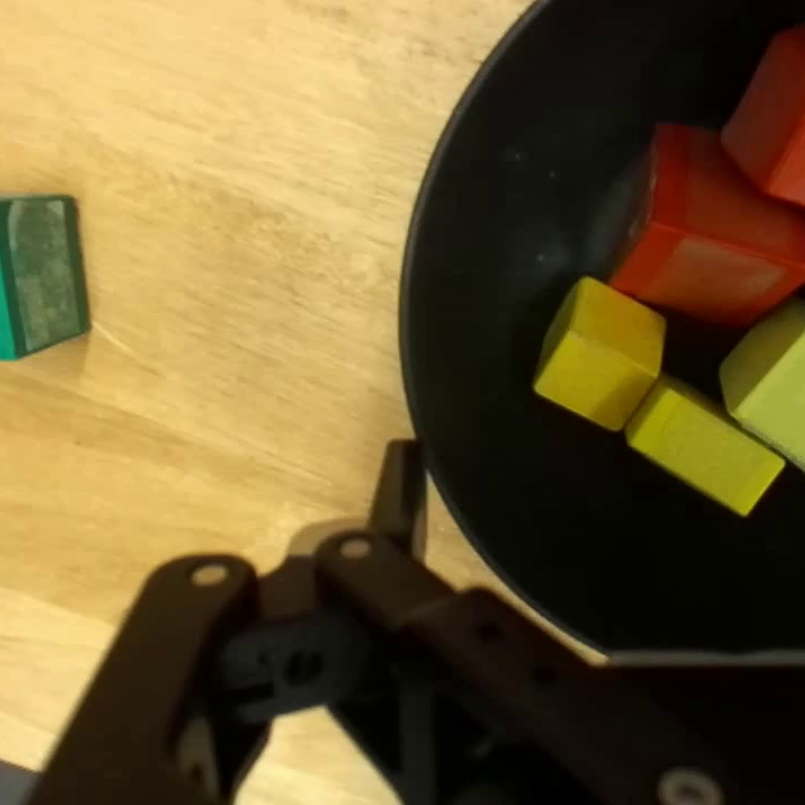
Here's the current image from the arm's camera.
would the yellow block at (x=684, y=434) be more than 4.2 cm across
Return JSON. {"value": false}
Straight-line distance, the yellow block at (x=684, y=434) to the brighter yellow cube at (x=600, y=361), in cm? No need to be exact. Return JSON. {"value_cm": 3}
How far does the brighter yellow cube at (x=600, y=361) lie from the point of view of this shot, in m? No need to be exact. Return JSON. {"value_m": 0.19}
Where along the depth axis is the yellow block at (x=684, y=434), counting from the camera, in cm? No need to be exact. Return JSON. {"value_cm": 19}
